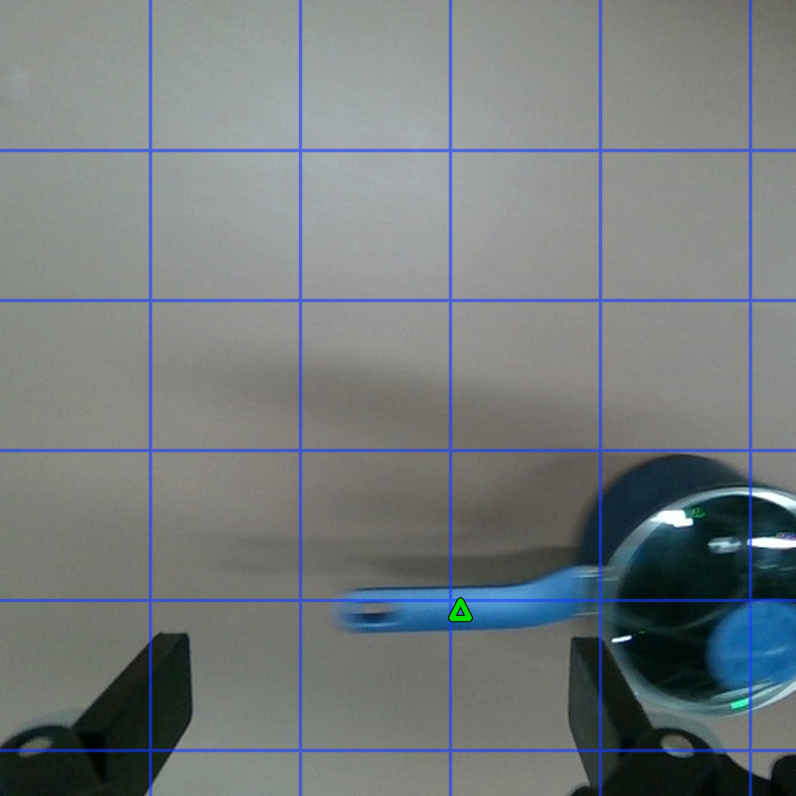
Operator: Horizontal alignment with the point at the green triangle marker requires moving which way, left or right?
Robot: That's right.
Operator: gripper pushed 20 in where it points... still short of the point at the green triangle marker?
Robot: no
